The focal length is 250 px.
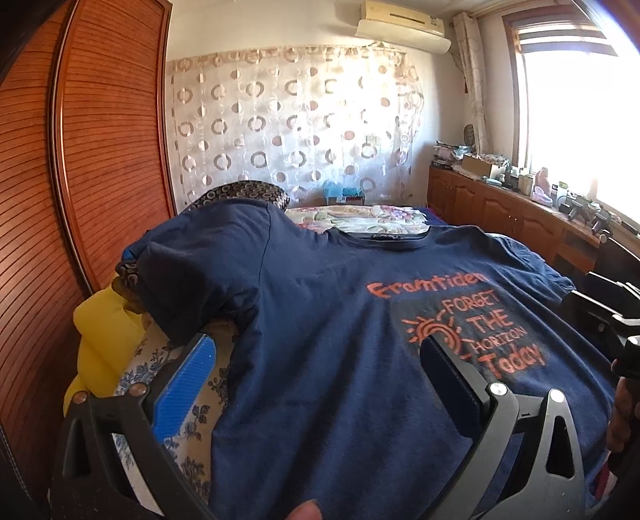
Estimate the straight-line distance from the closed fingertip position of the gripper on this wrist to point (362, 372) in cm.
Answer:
8.7

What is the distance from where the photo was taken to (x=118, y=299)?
0.35 meters

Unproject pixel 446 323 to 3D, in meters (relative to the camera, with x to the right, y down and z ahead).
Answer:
(0.139, 0.062, 0.235)

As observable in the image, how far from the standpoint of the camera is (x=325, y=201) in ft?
6.81

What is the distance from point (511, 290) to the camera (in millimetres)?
272

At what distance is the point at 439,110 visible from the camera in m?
1.77

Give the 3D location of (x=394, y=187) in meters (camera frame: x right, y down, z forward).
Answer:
(0.701, -0.723, 2.100)

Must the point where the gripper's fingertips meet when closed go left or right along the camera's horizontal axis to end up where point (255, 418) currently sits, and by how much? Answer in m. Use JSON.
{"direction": "left", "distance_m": 0.045}

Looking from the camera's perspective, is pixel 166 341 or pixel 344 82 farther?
pixel 344 82

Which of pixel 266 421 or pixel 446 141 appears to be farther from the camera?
pixel 446 141

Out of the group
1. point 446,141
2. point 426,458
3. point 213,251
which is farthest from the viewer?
point 446,141

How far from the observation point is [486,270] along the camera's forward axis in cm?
31.9

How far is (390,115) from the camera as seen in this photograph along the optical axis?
1.77 meters

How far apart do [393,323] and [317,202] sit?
196.8cm

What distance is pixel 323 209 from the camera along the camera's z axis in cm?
142.1

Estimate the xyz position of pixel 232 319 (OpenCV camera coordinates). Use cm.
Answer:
(-7.2, 4.4, 19.4)

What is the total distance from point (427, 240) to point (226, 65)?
2122 millimetres

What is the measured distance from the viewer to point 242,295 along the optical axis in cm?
19.7

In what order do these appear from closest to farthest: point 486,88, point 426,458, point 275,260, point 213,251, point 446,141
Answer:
point 426,458 → point 213,251 → point 275,260 → point 486,88 → point 446,141

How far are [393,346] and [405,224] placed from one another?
45.79 inches

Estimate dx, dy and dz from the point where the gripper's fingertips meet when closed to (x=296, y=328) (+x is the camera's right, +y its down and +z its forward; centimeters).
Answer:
(-2.0, 2.4, 9.6)

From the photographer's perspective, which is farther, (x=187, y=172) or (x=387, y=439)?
(x=187, y=172)

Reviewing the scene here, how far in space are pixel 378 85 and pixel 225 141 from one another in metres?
1.38

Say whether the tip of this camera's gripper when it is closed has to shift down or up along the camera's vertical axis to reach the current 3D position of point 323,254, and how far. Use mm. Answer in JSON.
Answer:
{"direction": "up", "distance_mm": 52}

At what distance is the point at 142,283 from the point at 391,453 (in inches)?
10.19

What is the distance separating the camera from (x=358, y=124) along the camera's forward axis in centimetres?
180.7

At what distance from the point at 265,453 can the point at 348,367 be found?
0.10 meters
